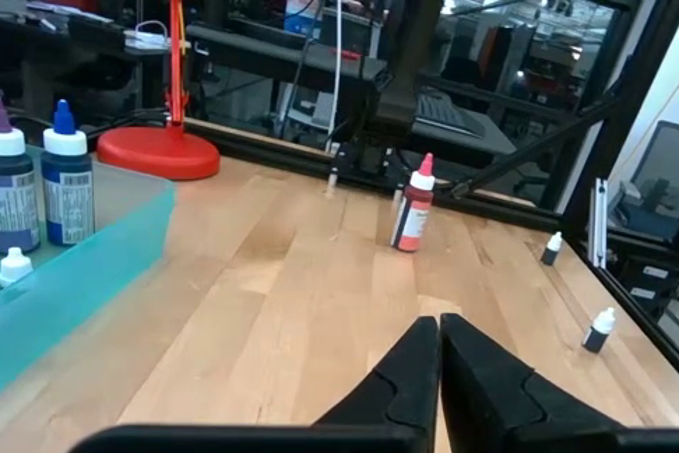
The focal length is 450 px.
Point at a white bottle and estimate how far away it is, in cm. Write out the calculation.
Pixel: (601, 327)
Edges: (588, 350), (612, 307)
Size in pixels = sqrt((612 - 588)^2 + (350 - 307)^2) = 49 px
True size: about 4.9 cm
Depth = focal length * true size / size in pixels = 450 * 4.9 / 49 = 45.0 cm
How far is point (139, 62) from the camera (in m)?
1.86
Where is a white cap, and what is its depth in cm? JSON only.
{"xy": [14, 263], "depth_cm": 28.3}
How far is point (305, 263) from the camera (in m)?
0.47
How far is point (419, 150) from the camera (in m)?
1.04
